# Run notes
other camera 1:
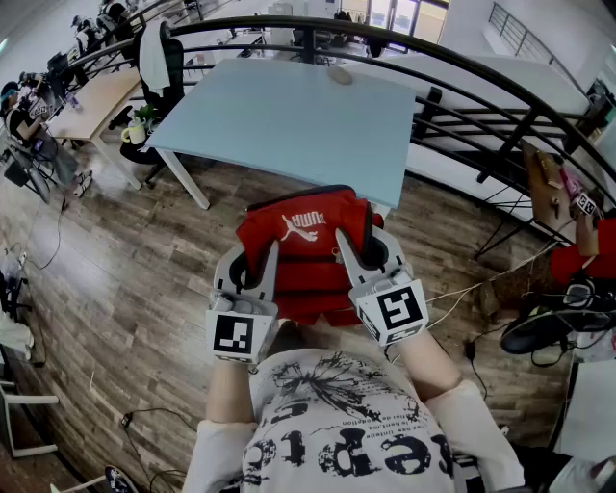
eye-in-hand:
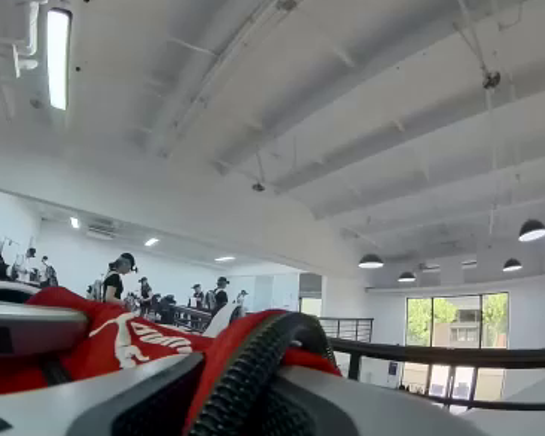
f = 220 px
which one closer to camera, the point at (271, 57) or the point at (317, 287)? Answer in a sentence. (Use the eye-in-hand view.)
It's the point at (271, 57).

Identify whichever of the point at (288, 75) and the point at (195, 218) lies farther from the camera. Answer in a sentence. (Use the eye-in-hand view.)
The point at (195, 218) is further away.

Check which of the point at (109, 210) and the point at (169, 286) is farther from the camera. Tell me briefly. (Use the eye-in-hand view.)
Probably the point at (169, 286).

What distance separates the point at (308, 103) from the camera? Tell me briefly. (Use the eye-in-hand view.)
Roughly 296 cm.

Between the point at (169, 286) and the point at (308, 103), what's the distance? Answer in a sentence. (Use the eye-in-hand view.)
I'd say 619 cm.

